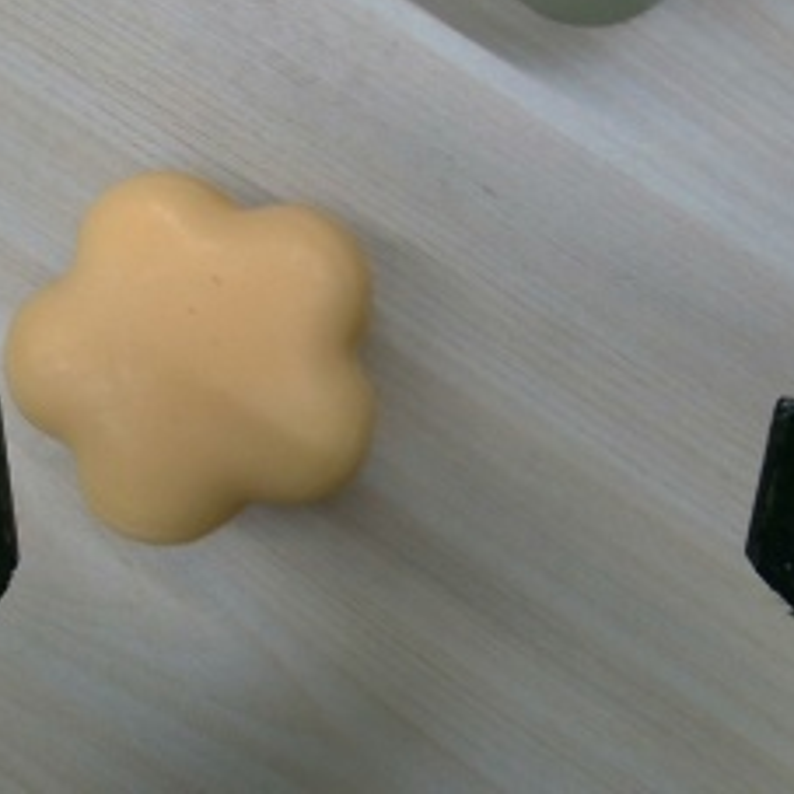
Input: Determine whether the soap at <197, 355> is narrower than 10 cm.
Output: Yep.
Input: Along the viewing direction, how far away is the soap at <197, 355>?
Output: Its depth is about 12.7 cm.
